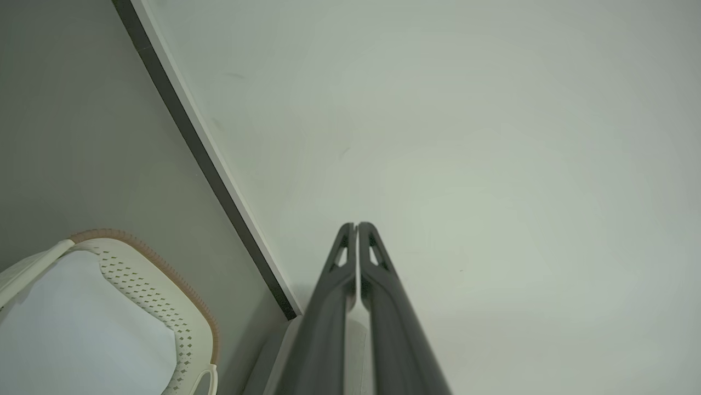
Operator: Need depth of point x=630, y=276 from the camera. A rough figure will do.
Robot: 68 centimeters
Operator: Say the depth of point x=473, y=311. A rough figure will do.
Robot: 81 centimeters
Operator: Compare the depth of point x=339, y=156 and point x=288, y=31; which is closer to the camera?
Robot: point x=288, y=31
Operator: Determine the distance from point x=473, y=311 to point x=281, y=62. A rough figure will do.
Robot: 85 centimeters
